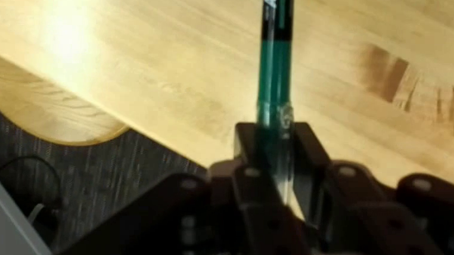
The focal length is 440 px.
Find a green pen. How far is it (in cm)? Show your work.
Location: (274, 103)
Edge pixels: (261, 46), (291, 47)
Apparent size = √((291 - 261)² + (47 - 46)²) = 30 px
True size ≈ 1.0 cm
Distance = focal length × true size / apparent size = 440 × 1.0 / 30 = 14.7 cm
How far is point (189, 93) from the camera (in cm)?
29.8
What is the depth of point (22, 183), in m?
1.618
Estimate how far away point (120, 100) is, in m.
0.313
